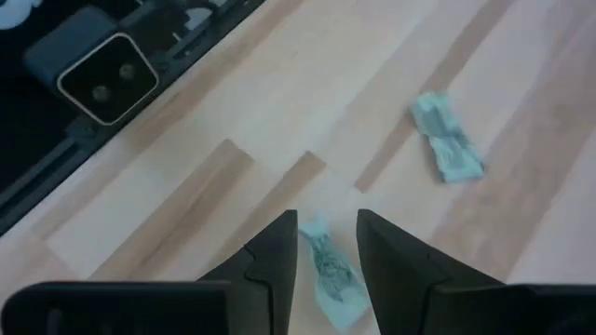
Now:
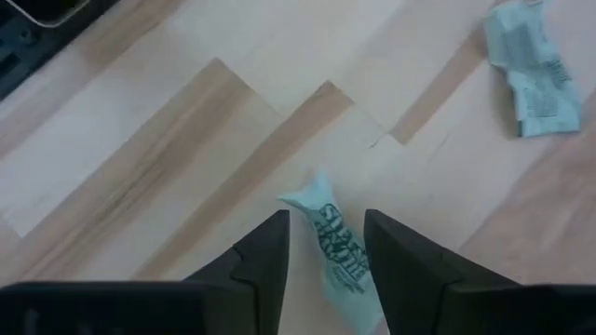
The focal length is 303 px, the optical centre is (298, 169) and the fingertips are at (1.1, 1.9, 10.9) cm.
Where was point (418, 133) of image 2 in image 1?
[374, 184]
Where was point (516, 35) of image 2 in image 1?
[432, 114]
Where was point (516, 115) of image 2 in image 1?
[438, 168]
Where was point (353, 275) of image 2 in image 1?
[337, 288]
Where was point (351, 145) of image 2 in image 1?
[328, 195]
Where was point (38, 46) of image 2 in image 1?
[95, 137]
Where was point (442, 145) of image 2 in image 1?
[391, 191]
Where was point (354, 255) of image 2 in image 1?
[338, 272]
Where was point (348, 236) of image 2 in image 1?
[335, 259]
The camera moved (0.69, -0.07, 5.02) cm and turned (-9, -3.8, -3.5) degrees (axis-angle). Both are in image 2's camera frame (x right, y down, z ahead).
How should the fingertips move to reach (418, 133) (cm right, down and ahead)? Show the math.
Match in image 1: (374, 184)
Lens distortion: small
With the camera's turn undone = (374, 184) rotated by (9, 3.8, 3.5) degrees = (396, 141)
Parallax in x = 396 - 418 = -22 px
Pixels from centre = 396 - 298 = 98 px
Depth = (focal length * move right - pixels from centre * move ahead) / parallax = (303 * 0.69 - 98 * 5.02) / (-22) = (209.07 - 491.96) / (-22) = -282.89 / (-22) = 12.9 cm
Right of the camera = (x - centre x) * depth / focal length = (418 - 298) * 12.9 / 303 = 5.1 cm
Down from the camera = (y - centre y) * depth / focal length = (133 - 169) * 12.9 / 303 = -1.5 cm
Offset = (right, down, depth) - fingertips = (5.1, -1.5, 12.9) - (1.1, 1.9, 10.9) = (4.0, -3.4, 2.0) cm
Between the fingers? no
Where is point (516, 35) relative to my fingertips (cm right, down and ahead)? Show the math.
Match in image 1: (432, 114)
Lens distortion: small
With the camera's turn undone = (432, 114) rotated by (9, 3.8, 3.5) degrees = (468, 70)
Parallax in x = 468 - 516 = -48 px
Pixels from centre = 468 - 298 = 170 px
Depth = (focal length * move right - pixels from centre * move ahead) / parallax = (303 * 0.69 - 170 * 5.02) / (-48) = (209.07 - 853.4) / (-48) = -644.33 / (-48) = 13.4 cm
Right of the camera: about 9.8 cm
Down from the camera: about -6.0 cm
Offset = (right, down, depth) - fingertips = (9.8, -6.0, 13.4) - (1.1, 1.9, 10.9) = (8.7, -7.9, 2.5) cm
Between the fingers? no
